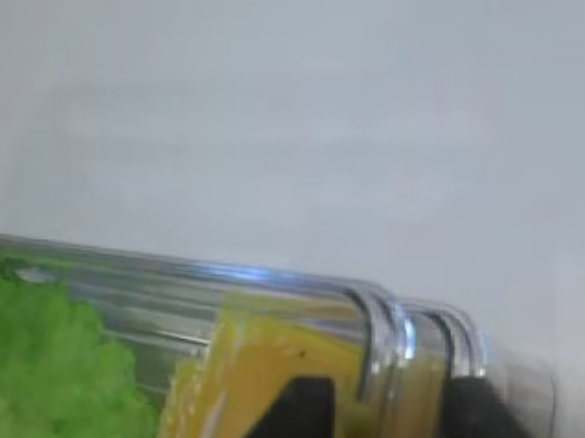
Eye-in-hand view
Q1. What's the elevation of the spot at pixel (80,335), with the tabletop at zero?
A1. 3.5 cm

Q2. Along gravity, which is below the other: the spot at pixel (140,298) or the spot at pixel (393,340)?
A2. the spot at pixel (140,298)

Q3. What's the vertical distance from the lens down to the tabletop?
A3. 17.9 cm

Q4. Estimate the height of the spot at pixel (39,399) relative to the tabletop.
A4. 3.5 cm

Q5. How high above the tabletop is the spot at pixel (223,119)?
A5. 0.0 cm

